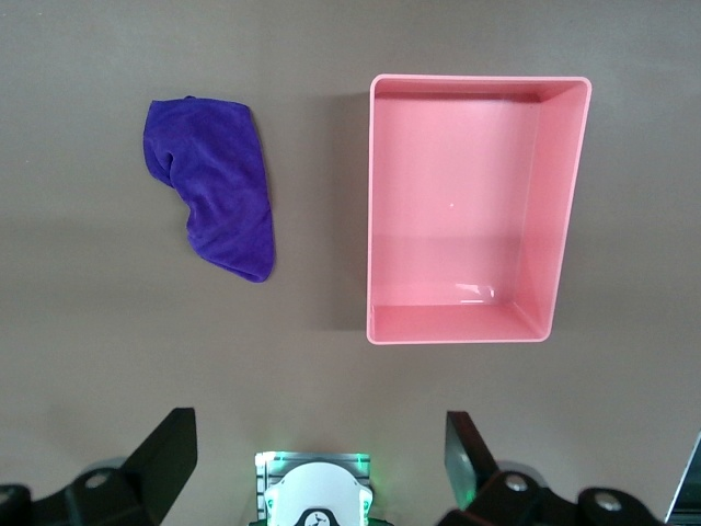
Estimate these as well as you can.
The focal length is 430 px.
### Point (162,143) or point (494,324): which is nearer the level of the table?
point (162,143)

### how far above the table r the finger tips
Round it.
45 centimeters

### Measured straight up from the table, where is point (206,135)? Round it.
2 centimeters

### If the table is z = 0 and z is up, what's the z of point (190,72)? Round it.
0 centimeters

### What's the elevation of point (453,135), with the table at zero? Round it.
0 centimeters

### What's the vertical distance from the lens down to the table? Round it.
58 centimeters

